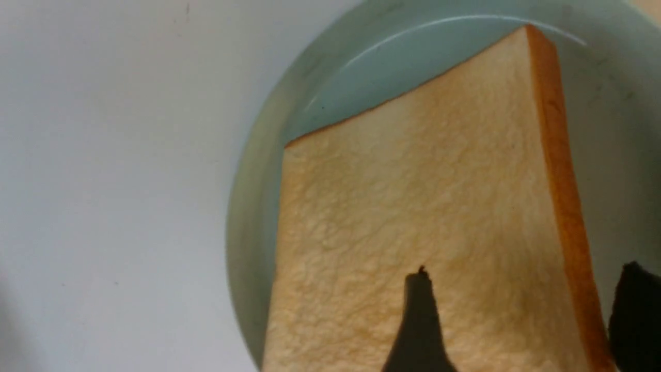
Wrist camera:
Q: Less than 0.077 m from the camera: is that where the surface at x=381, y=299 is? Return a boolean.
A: false
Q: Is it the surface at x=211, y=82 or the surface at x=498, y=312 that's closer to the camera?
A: the surface at x=498, y=312
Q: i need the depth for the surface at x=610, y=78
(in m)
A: roughly 0.156 m
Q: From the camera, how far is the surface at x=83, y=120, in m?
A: roughly 0.348 m
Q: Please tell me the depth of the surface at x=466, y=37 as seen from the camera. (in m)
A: roughly 0.172 m
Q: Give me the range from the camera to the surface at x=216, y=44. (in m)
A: roughly 0.267 m
